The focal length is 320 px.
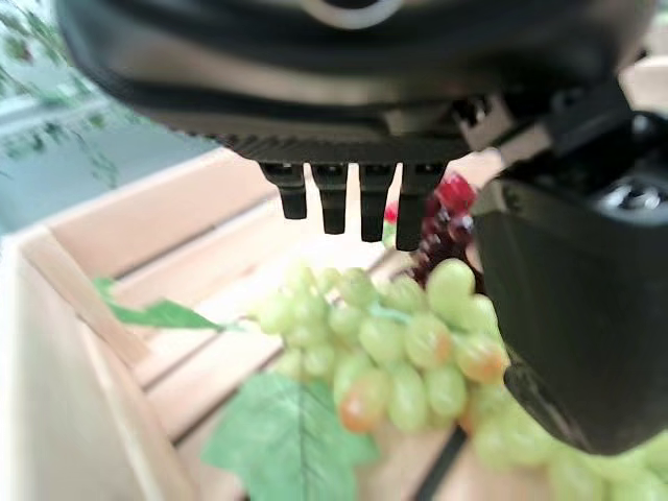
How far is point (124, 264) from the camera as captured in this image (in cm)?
26.9

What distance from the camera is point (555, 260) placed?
61 millimetres

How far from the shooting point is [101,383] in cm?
15.9

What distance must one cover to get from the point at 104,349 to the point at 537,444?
27.1 cm

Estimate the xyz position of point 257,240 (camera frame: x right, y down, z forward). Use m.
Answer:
(-0.098, -0.023, 0.341)

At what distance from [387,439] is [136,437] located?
12.9 centimetres

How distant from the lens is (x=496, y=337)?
0.163 metres

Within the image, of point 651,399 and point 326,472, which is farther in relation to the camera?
point 326,472

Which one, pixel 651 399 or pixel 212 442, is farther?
pixel 212 442

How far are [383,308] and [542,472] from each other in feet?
0.360

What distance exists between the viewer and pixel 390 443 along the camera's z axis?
7.01 inches

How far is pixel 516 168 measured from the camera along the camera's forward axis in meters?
0.062

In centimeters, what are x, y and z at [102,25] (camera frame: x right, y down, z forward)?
(-3.3, -3.2, 4.3)

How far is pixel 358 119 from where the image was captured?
61mm

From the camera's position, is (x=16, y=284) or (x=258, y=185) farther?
(x=258, y=185)

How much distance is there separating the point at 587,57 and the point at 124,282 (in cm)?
32.1

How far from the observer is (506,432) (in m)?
0.148

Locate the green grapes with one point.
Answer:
(396, 355)
